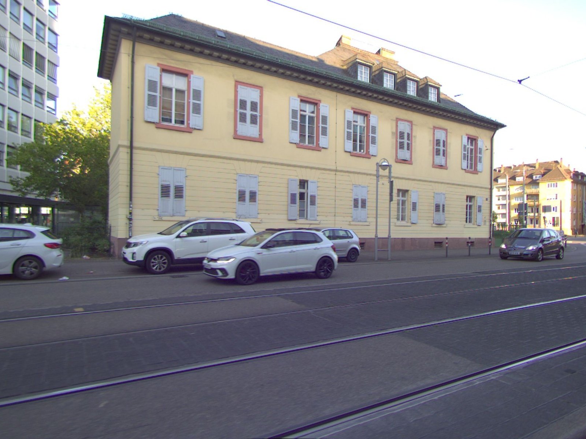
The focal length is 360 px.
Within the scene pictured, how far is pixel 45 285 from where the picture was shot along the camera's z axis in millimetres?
8592

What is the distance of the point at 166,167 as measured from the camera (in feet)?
50.1

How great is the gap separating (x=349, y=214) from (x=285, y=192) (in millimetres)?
4269

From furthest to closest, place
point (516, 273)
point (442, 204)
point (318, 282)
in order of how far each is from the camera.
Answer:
point (442, 204), point (516, 273), point (318, 282)

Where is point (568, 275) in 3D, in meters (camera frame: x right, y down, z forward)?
(7.89, 1.53, 10.45)

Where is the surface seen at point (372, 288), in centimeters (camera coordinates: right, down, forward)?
(174, 146, 795)

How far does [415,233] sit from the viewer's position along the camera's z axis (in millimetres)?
23393

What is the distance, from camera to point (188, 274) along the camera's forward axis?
35.6 feet

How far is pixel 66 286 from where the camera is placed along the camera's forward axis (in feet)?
27.9

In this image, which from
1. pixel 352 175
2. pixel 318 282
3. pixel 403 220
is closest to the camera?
pixel 318 282

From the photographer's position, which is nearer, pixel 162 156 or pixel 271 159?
pixel 162 156

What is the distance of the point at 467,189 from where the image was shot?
86.1 ft

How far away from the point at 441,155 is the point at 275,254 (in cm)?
1883

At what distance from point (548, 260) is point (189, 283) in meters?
15.8

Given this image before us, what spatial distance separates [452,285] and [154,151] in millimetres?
12322

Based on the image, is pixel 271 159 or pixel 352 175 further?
pixel 352 175

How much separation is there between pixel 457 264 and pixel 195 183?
11.4m

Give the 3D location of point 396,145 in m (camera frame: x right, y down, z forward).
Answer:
(6.35, -4.41, 22.40)

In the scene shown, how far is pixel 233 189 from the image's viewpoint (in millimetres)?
16866

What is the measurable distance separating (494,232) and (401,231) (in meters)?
10.5

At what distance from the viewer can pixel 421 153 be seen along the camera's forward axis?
23656mm

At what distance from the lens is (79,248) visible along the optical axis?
1481 cm

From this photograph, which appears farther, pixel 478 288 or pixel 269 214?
pixel 269 214
